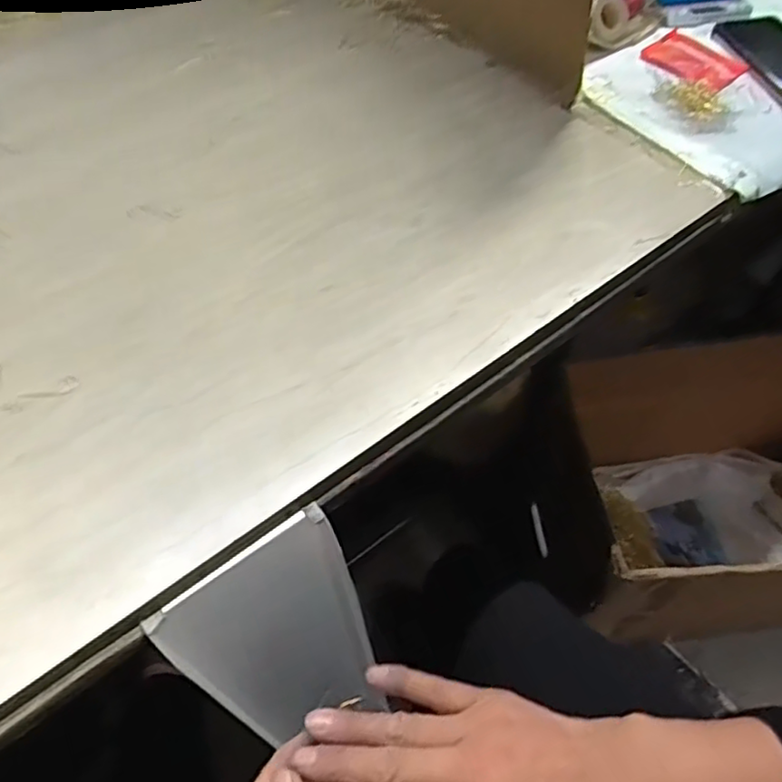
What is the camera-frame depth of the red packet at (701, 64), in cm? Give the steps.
Edges: (651, 43), (734, 81)
True size parallel to the image plane: about 9.2 cm
Size in pixels = sqrt((734 - 651)^2 + (81 - 43)^2) = 91 px
Focal length: about 660 px
Depth = focal length * true size / size in pixels = 660 * 9.2 / 91 = 66.7 cm
